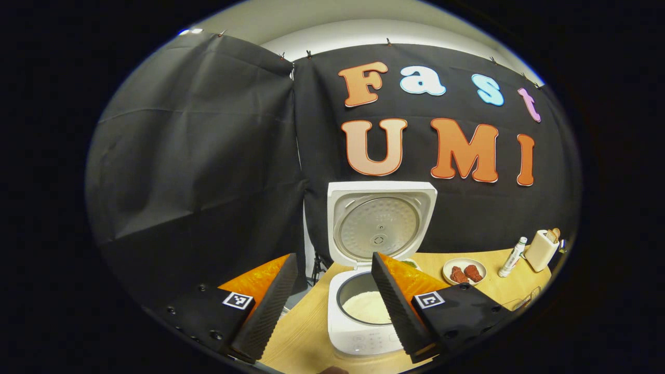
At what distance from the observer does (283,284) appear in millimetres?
101

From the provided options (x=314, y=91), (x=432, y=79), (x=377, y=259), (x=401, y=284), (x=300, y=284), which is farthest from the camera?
(x=300, y=284)

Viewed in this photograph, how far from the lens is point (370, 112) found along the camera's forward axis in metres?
0.76

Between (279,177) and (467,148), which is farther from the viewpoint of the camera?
(279,177)

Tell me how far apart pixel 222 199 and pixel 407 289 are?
0.65 metres

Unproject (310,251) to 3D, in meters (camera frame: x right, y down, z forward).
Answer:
(-0.173, 0.568, 1.235)

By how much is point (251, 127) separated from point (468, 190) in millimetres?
1057

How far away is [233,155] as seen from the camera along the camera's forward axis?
56.7 centimetres

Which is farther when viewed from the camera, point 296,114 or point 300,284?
point 300,284

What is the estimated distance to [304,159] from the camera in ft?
3.33

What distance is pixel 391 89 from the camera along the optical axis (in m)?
0.67

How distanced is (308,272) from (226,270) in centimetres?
100.4

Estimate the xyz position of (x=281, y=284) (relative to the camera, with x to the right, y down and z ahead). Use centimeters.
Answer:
(-3.7, 7.9, 9.8)

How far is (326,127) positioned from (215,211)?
778 mm

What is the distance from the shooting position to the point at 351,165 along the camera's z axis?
883 millimetres

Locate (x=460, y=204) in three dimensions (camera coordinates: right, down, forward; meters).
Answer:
(0.602, 0.085, 0.614)

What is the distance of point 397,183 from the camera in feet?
1.08

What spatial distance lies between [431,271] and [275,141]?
1.02m

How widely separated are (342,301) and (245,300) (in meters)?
0.36

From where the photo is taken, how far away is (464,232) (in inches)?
24.03

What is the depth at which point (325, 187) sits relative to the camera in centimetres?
101.6

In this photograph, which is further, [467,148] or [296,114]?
[296,114]

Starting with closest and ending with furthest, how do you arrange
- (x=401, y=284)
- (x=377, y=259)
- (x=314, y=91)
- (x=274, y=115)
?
(x=401, y=284) < (x=377, y=259) < (x=274, y=115) < (x=314, y=91)
